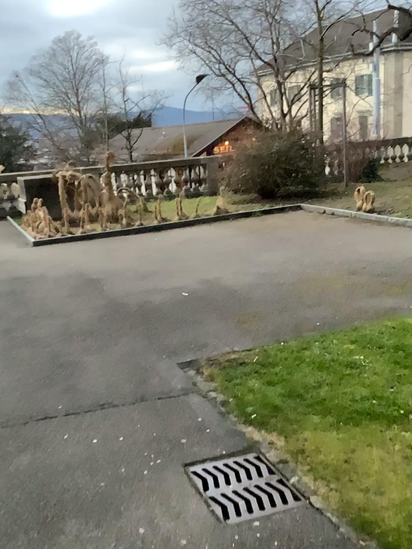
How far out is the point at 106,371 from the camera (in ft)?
14.2

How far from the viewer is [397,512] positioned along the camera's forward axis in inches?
97.9

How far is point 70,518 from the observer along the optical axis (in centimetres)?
262

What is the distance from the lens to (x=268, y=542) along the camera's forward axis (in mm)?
2388

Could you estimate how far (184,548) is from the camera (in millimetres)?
2389

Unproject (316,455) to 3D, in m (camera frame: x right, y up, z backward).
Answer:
(0.52, -0.85, -2.99)

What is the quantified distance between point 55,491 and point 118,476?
0.30 metres

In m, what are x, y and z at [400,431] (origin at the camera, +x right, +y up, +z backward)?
(0.95, -0.77, -3.12)

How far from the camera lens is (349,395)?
360 cm

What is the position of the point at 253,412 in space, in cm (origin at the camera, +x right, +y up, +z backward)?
(26, -77, -353)

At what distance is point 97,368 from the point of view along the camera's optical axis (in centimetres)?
438

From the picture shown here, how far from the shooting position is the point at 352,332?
4.69 m

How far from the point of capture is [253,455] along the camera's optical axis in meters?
3.08
